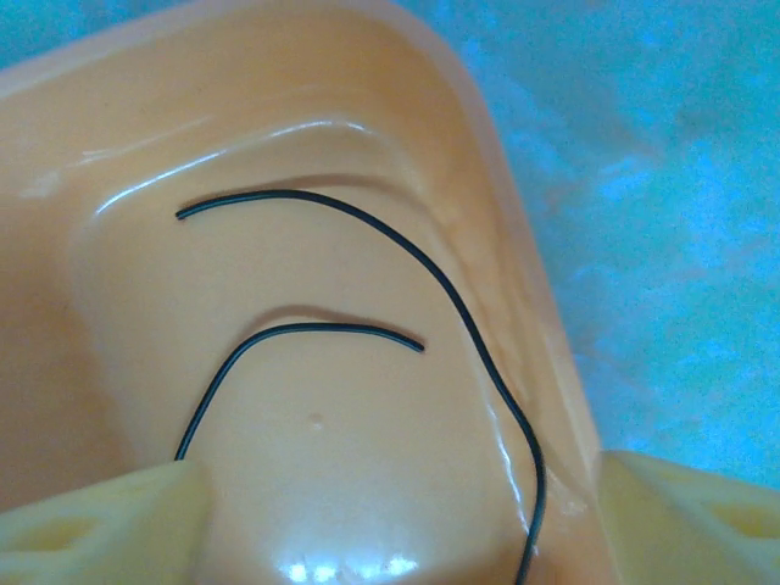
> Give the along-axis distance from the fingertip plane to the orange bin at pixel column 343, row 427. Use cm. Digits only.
7.4
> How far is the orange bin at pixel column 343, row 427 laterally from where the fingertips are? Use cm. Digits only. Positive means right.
-2.1
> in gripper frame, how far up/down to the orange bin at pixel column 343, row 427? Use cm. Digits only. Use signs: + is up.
-5.0
